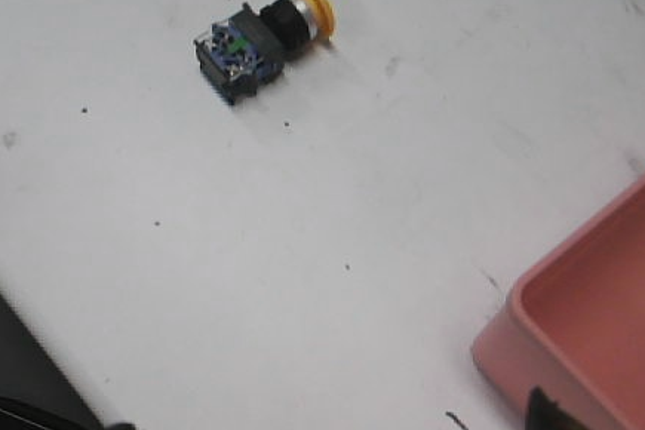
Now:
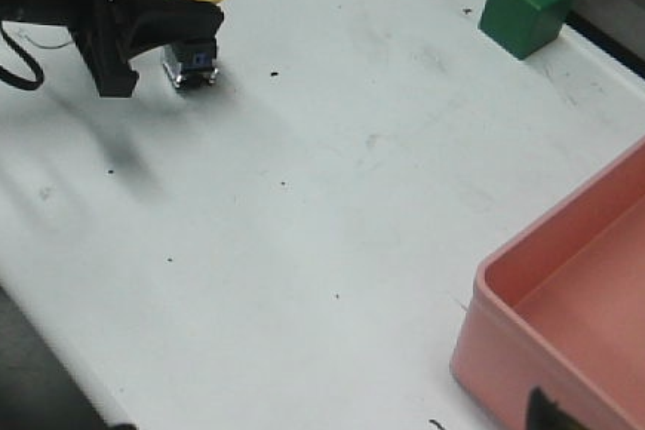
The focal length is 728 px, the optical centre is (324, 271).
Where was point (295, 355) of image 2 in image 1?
[299, 339]
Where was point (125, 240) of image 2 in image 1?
[105, 200]
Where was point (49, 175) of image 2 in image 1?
[13, 116]
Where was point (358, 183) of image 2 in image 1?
[375, 122]
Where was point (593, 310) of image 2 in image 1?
[638, 284]
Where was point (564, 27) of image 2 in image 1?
out of view
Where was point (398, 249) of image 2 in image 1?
[418, 208]
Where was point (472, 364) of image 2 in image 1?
[497, 366]
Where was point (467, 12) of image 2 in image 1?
out of view
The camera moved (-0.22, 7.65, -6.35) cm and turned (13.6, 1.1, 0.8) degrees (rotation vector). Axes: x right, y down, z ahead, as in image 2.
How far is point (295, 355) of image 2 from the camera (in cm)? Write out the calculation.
In image 1: (299, 339)
Lens distortion: small
Without the rotation = (299, 339) rotated by (-13.6, -1.1, -0.8) degrees = (285, 521)
Disparity in y = 521 − 355 = 166 px
Pixels from centre = 521 − 271 = 250 px
Depth = (focal length × move down − pixels from centre × move ahead) / disparity = (728 × 7.65 − 250 × (-6.35)) / 166 = (5569.2 − (-1587.5)) / 166 = 7156.7 / 166 = 43.1 cm
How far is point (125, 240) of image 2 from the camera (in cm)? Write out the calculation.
In image 1: (105, 200)
Lens distortion: small
Without the rotation = (105, 200) rotated by (-13.6, -1.1, -0.8) degrees = (89, 377)
Disparity in y = 377 − 240 = 137 px
Pixels from centre = 377 − 271 = 106 px
Depth = (focal length × move down − pixels from centre × move ahead) / disparity = (728 × 7.65 − 106 × (-6.35)) / 137 = (5569.2 − (-673.1)) / 137 = 6242.3 / 137 = 45.6 cm
